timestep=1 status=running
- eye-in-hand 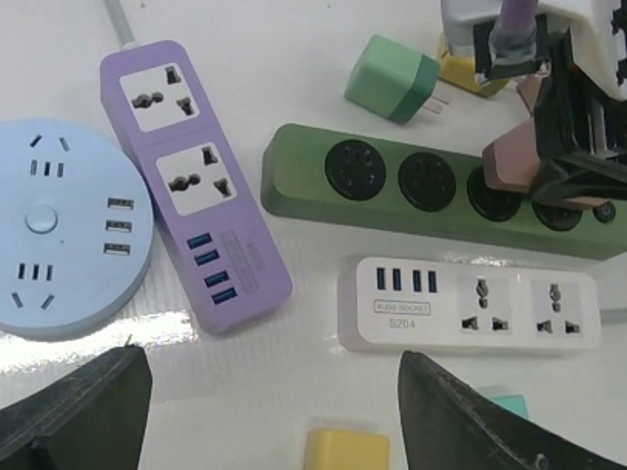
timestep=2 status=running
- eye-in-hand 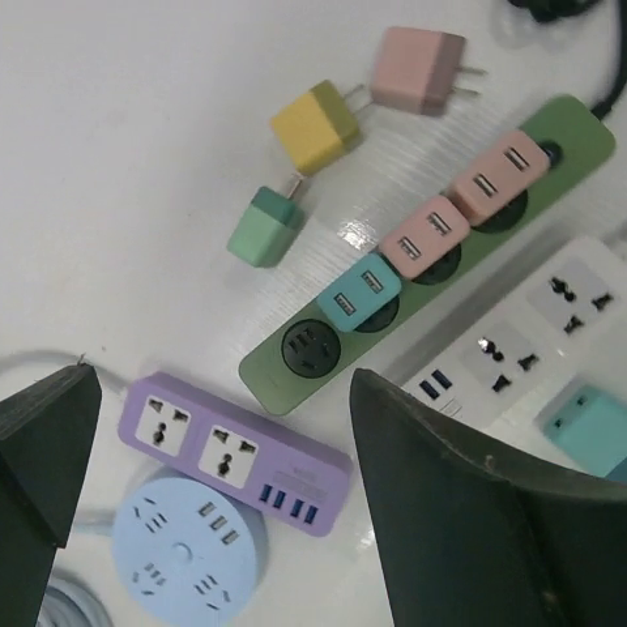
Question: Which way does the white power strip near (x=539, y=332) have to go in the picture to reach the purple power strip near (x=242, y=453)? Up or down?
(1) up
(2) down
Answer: 2

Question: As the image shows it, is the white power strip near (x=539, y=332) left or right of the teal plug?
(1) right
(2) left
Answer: 1

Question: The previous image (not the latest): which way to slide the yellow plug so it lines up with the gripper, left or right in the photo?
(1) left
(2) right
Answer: 1

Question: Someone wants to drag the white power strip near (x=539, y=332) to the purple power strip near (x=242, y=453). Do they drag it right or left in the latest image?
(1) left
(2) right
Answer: 1

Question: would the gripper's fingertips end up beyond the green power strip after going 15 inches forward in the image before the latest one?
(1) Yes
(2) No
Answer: 1

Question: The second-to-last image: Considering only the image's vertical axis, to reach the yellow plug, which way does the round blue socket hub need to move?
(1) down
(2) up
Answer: 1

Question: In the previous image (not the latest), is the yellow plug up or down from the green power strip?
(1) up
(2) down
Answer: 2

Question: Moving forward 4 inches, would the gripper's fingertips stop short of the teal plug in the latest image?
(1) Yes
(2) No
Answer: 1

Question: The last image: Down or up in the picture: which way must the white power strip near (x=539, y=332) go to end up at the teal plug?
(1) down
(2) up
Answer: 2

